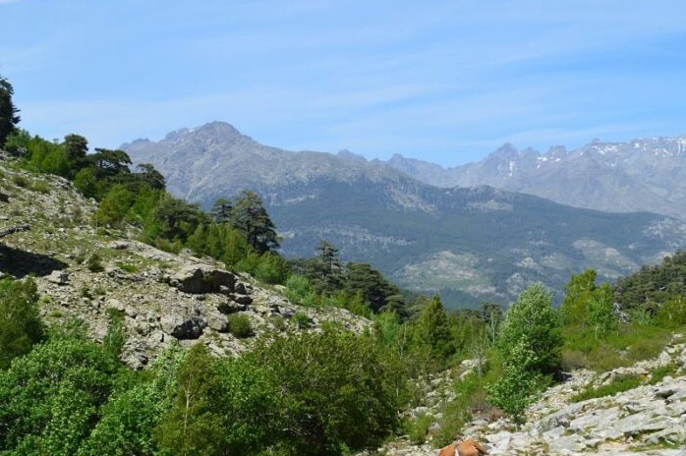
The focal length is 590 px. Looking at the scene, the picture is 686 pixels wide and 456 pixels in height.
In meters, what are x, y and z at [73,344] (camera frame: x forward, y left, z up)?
(36.04, 16.13, -7.08)

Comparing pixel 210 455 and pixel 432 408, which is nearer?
pixel 210 455

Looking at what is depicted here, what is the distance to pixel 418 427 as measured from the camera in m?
39.3

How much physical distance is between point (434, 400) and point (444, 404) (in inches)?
292

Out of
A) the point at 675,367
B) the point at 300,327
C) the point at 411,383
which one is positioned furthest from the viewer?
the point at 300,327

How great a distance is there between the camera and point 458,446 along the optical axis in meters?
14.3

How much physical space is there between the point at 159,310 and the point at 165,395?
34473 millimetres

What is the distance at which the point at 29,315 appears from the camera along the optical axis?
46.0 metres

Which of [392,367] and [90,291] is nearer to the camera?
[392,367]

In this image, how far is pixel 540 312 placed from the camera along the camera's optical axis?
51.6 meters

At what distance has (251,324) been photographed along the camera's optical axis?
69.8 metres

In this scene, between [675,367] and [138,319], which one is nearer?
[675,367]

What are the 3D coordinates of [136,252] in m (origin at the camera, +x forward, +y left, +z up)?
(76.72, 26.21, -3.25)

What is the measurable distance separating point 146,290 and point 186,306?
5.13m

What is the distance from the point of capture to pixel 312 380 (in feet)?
92.0

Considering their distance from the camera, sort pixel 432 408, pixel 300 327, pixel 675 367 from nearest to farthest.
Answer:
pixel 675 367 < pixel 432 408 < pixel 300 327

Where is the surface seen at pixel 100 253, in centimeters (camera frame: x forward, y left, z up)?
(7303, 2912, -321)

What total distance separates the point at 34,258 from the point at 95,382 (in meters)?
38.5

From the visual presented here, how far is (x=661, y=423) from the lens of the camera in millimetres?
21211

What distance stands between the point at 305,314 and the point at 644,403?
55210 millimetres

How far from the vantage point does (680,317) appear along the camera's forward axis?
250ft

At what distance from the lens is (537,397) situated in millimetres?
39003

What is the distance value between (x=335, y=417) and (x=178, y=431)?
7.11m
